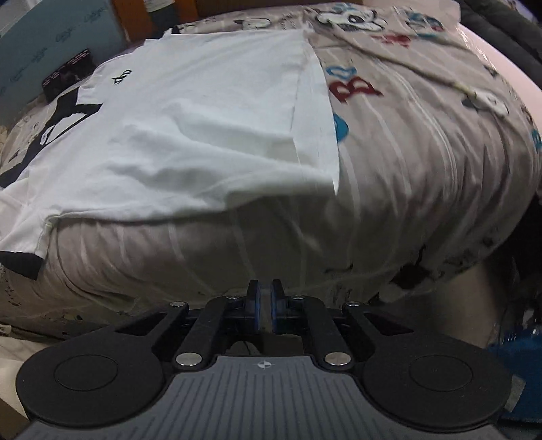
Prompt: The surface at x=268, y=146 and the surface at x=341, y=292: which is further from the camera?
Response: The surface at x=341, y=292

Prompt: The surface at x=335, y=121 and the surface at x=312, y=34: which is further from the camera?
Response: The surface at x=312, y=34

Prompt: The surface at x=440, y=109 and the surface at x=175, y=82: which is further from the camera?
Response: The surface at x=175, y=82

Prompt: From the camera, how far is the surface at x=320, y=181? Roughly is fine.
Response: 6 inches

